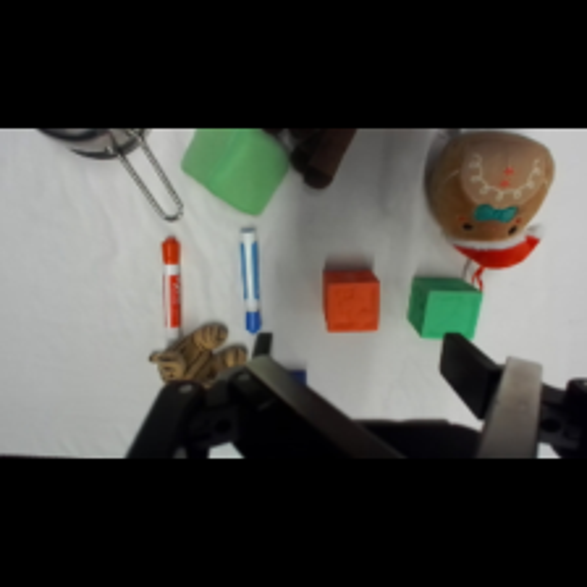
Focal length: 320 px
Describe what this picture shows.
A robot gripper is over a white surface scattered with red and blue markers, colored blocks, a gingerbread-like plush toy and a few other small objects.

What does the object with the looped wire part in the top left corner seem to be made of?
Metal

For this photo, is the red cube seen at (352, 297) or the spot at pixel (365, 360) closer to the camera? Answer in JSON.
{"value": "red cube seen at (352, 297)"}

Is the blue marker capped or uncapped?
Capped

